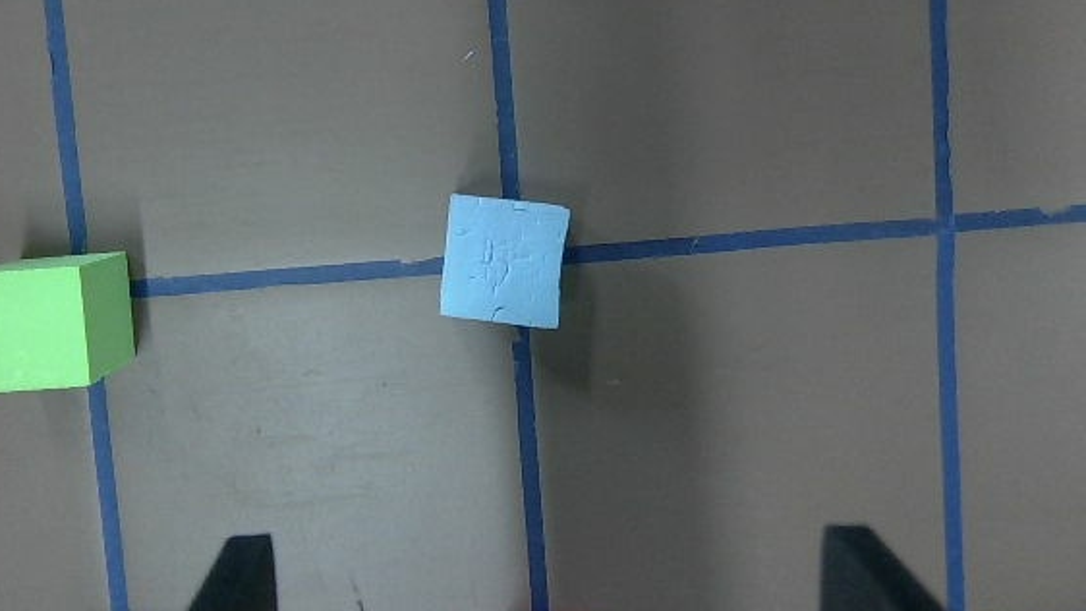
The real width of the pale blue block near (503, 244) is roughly 5.9cm.
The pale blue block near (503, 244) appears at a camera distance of 45.5cm.
